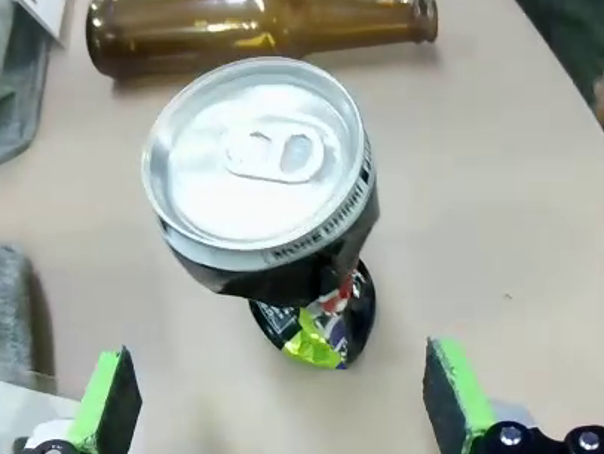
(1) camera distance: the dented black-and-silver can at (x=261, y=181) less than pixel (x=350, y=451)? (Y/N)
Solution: Y
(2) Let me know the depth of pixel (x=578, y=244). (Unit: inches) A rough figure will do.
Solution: about 9 in
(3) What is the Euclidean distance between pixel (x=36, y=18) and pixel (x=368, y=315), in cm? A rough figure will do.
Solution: about 28 cm
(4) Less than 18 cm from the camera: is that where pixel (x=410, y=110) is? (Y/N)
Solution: N
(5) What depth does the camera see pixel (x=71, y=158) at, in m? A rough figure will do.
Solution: about 0.29 m
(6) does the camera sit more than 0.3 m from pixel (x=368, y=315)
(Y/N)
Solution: N
